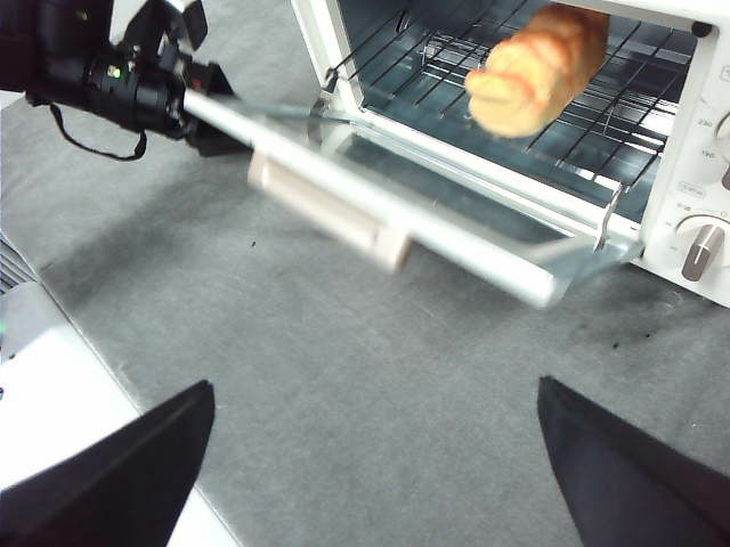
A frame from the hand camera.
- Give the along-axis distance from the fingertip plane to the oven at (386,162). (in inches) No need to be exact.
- Around 16 inches to go.
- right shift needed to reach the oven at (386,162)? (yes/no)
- Yes.
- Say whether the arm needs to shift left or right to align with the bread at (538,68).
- Confirmed: right.
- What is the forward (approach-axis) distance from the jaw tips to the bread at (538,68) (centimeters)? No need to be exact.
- About 24 centimeters, forward only.
